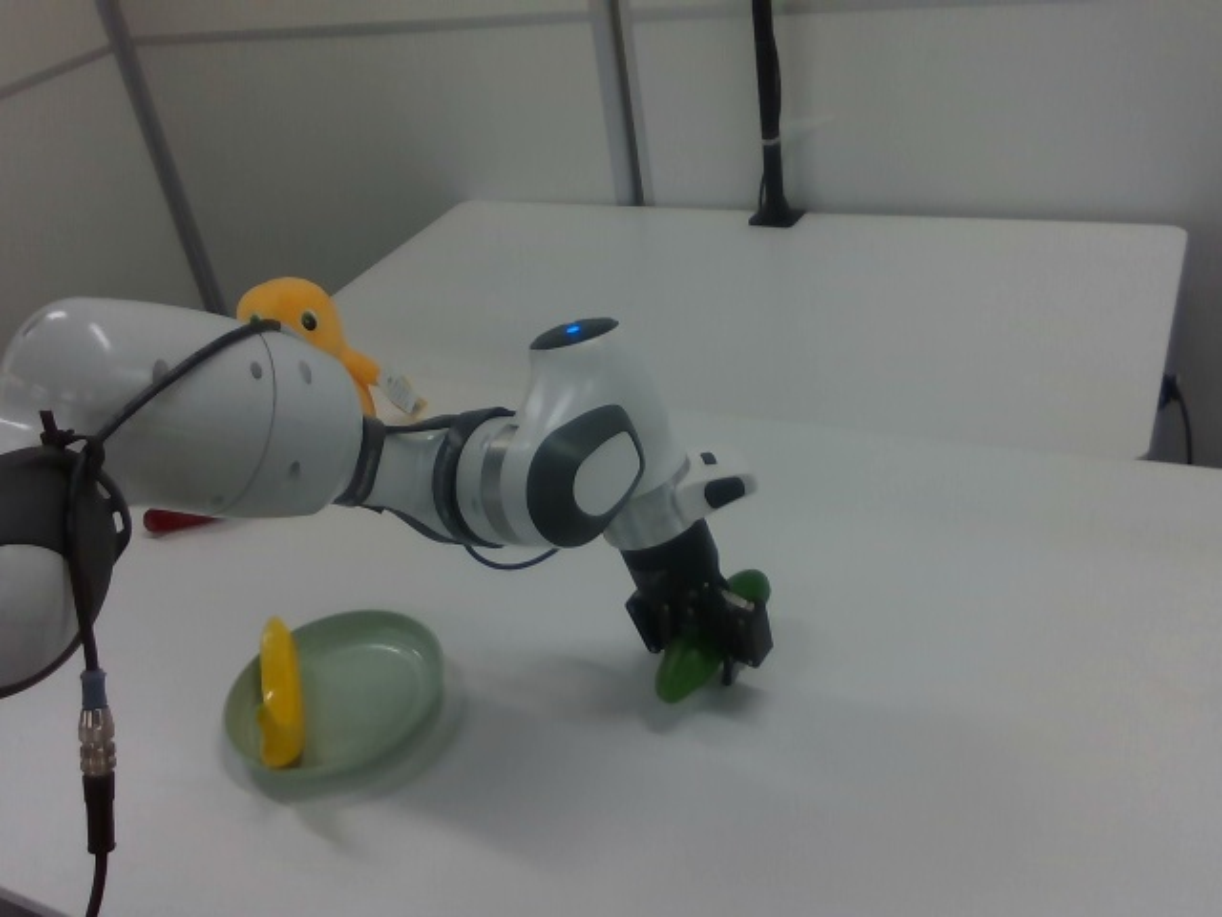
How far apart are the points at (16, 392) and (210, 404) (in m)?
0.088
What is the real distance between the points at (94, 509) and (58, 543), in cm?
2.9
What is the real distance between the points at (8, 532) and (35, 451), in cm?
4.7
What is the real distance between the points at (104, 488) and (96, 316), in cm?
8.8
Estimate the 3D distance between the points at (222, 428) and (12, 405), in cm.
9.6
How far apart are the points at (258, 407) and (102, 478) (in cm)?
9.1
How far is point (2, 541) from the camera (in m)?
0.483
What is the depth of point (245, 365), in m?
0.602
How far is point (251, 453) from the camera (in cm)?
60.4
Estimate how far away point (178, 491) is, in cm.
59.7
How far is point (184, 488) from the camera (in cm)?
59.6
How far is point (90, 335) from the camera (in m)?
0.555
